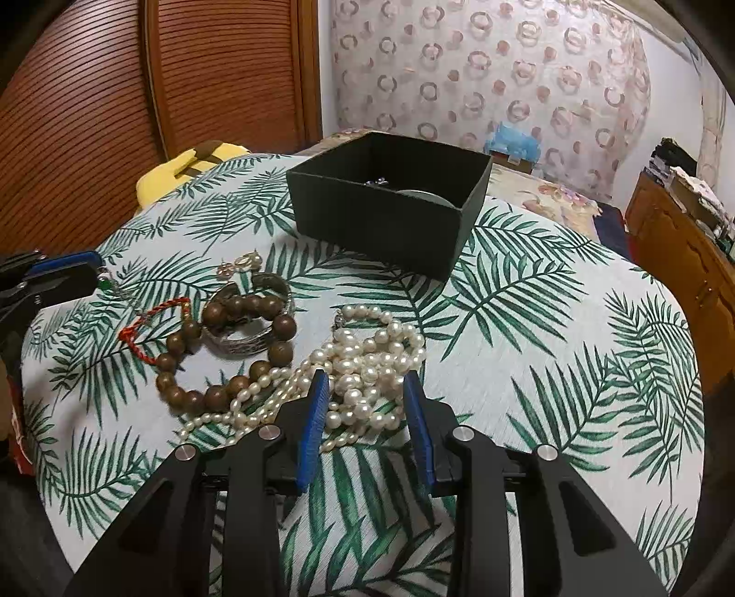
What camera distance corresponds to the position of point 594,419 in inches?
4.47

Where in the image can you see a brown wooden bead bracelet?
(220, 358)

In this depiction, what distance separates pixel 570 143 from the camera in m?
1.268

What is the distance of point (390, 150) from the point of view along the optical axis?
9.84 inches

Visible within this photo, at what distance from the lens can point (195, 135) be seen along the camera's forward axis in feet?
2.274

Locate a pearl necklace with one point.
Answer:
(367, 367)

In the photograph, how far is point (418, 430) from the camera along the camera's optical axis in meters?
0.084

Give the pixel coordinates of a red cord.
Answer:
(153, 326)

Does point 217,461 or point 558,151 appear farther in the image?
point 558,151

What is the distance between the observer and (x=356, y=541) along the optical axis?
89 millimetres

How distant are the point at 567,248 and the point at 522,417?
0.179m

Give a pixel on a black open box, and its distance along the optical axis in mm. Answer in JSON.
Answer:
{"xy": [381, 215], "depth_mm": 168}

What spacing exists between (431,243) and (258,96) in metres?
1.170

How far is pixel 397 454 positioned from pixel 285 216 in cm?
21.8

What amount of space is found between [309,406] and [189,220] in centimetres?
27.7

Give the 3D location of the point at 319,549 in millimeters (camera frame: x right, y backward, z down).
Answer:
(-20, -86, 100)

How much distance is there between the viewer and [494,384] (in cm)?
13.5

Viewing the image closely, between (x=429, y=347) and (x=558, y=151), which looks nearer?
(x=429, y=347)

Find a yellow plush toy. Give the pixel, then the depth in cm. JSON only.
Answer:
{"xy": [183, 169], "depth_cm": 54.2}

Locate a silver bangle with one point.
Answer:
(248, 342)

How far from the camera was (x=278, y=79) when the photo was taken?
0.875 meters

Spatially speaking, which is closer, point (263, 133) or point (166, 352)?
point (166, 352)

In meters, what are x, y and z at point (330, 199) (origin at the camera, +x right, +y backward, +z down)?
(-0.024, -0.179, -0.074)
